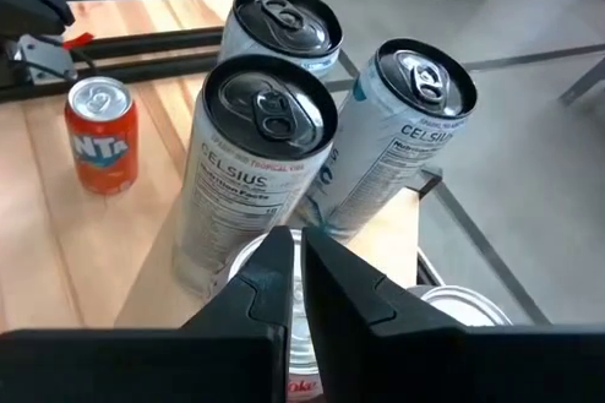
When the silver can at (265, 115) and the silver lid at (99, 96) are compared by distance to the camera, the closer is the silver can.
Edge to edge, the silver lid at (99, 96) spans five centimetres.
The Euclidean distance from the silver lid at (99, 96) to the silver can at (265, 115) measures twenty-six centimetres.
